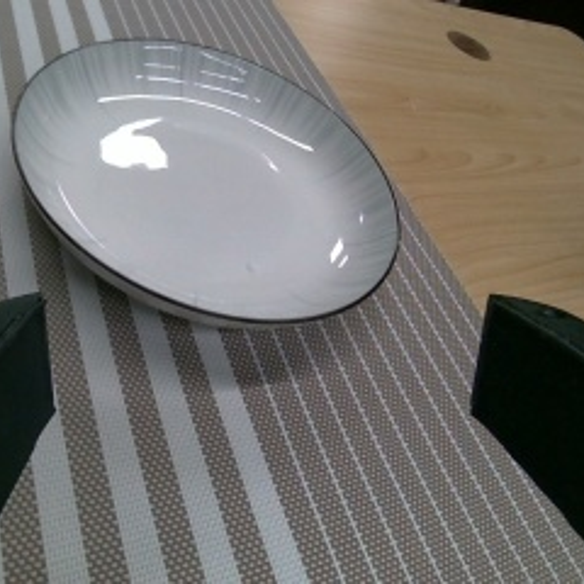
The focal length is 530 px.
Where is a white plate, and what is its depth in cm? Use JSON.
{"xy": [210, 191], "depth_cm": 26.1}
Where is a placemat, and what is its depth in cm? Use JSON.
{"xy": [256, 456], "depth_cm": 19.2}
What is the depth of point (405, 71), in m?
0.430
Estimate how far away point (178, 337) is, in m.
0.211
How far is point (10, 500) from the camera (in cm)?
15.8
